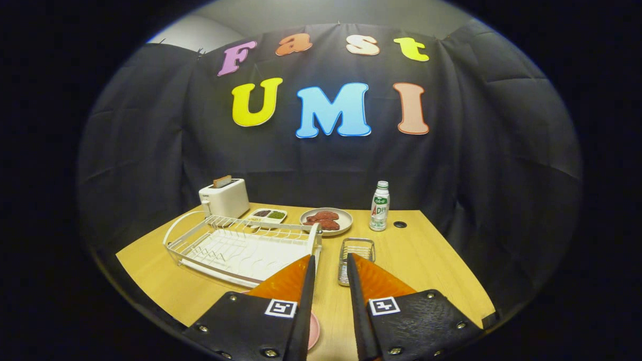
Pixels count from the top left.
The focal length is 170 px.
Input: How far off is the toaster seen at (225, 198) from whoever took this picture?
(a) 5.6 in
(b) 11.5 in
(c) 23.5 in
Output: (c) 23.5 in
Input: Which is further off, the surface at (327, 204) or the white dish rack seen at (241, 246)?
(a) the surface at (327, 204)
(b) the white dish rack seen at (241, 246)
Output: (a) the surface at (327, 204)
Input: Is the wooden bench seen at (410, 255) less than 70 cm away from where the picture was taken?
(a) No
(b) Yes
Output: (b) Yes
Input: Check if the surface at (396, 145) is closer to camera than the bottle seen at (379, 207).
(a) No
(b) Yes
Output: (a) No
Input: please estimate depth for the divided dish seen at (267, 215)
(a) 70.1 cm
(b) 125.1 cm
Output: (a) 70.1 cm
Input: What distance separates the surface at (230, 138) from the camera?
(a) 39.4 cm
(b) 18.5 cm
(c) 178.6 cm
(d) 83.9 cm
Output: (d) 83.9 cm
